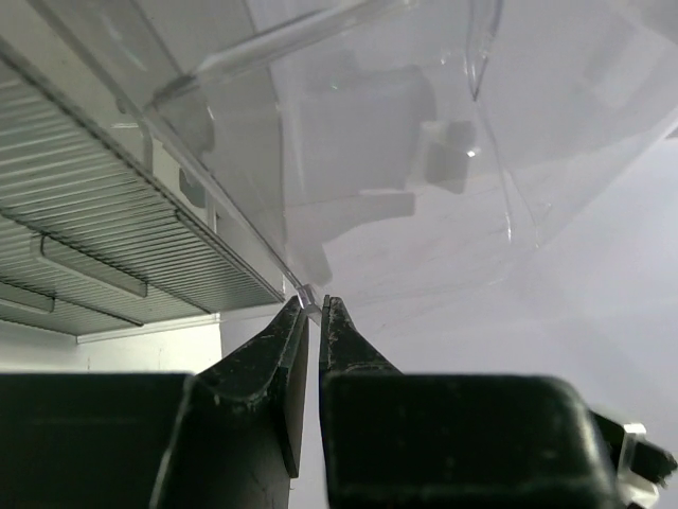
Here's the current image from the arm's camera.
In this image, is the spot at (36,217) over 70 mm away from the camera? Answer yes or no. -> yes
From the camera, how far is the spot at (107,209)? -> 15.9 cm
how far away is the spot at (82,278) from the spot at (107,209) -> 5.2 cm
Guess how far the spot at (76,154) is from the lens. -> 13.3 cm
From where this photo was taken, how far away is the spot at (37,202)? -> 15.0 cm
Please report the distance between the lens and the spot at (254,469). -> 6.1 cm
